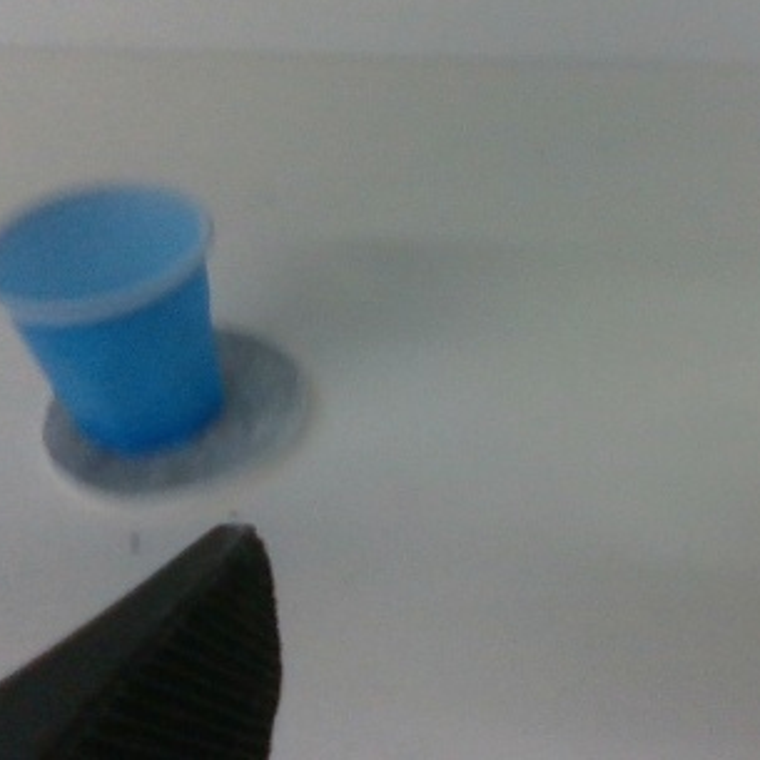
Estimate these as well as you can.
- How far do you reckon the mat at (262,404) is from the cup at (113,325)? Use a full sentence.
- Taking depth into account, the mat and the cup are 7.7 cm apart.
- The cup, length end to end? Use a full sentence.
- At its longest, the cup measures roughly 8.7 cm.
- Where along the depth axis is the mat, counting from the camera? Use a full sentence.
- The mat is at a depth of 40.1 cm.
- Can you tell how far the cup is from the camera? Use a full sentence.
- The depth at the cup is 33.6 cm.
